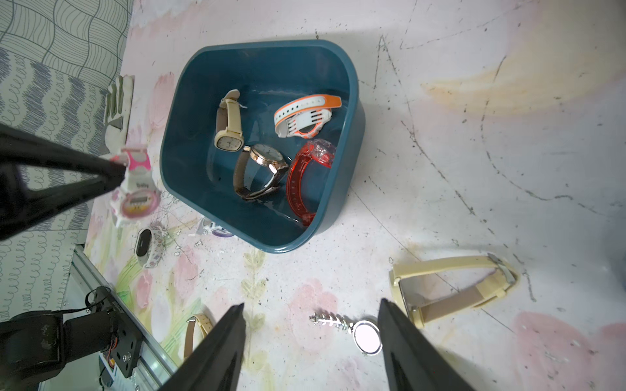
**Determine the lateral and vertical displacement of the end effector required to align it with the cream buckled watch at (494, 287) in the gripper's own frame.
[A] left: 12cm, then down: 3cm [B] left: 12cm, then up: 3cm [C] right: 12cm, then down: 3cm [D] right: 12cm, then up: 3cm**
C

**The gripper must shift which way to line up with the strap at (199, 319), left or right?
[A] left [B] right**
A

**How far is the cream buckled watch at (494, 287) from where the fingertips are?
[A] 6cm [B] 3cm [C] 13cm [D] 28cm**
C

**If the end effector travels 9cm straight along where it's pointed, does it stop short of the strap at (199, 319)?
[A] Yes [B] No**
A

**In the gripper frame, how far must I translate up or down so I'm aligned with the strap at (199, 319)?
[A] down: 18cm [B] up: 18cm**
A

